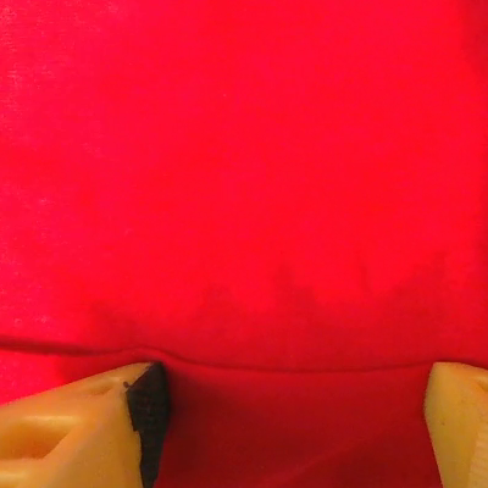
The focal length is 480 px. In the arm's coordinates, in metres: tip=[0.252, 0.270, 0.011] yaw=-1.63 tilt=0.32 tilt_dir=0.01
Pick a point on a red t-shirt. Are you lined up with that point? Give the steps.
Red t-shirt: pixel (295, 128)
Where the gripper would land: (298, 386)
Error right in the image: about 0.000 m
Error up in the image: about 0.049 m
Image right, in the arm's axes = (cos(yaw), sin(yaw)) = (cos(-1.63), sin(-1.63)) = (-0.059, -0.998)
Image up, in the arm's axes = (-sin(yaw), cos(yaw)) = (0.998, -0.059)
Move = error right * image right + error up * image up = 0.000 * (-0.059, -0.998) + 0.049 * (0.998, -0.059) = (0.049, -0.003) m
Goal = tip + move = (0.252, 0.270) + (0.049, -0.003) = (0.301, 0.267) m
Distance to move = sqrt(0.049^2 + (-0.003)^2) = 0.049 m
Lined up (within 0.02 m)? 0.049 >= 0.02, so no
